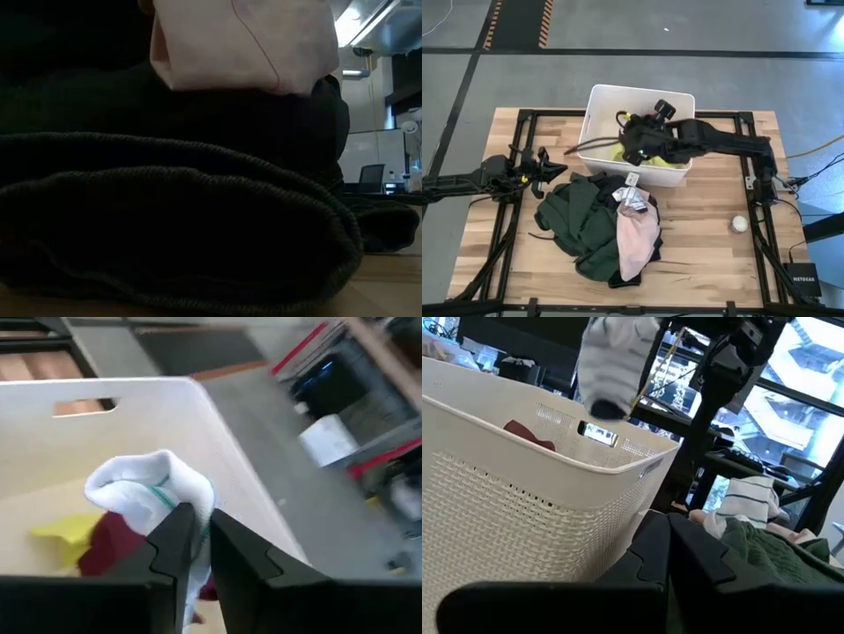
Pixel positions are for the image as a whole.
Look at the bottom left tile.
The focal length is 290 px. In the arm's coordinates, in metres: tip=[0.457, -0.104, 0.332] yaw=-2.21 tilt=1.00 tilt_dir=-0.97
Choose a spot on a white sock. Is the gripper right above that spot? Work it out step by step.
White sock: at (150, 496)
Spot straight below the gripper: (198, 525)
Offset right in the picture ≈ -0.015 m
Offset up in the picture ≈ 0.014 m
Picture right, in the arm's axes = (cos(yaw), sin(yaw)) = (cos(-2.21), sin(-2.21)) = (-0.597, -0.803)
Picture up, in the arm's axes = (-sin(yaw), cos(yaw)) = (0.803, -0.597)
Move = offset right · picture right + offset up · picture up = -0.015 · (-0.597, -0.803) + 0.014 · (0.803, -0.597) = (0.020, 0.004) m
New position = tip + move = (0.457, -0.104) + (0.020, 0.004) = (0.477, -0.100) m
Length of the move = √(0.020² + 0.004²) = 0.02040 m
Lined up (within 0.02 m)? 0.02040 ≥ 0.02, so no
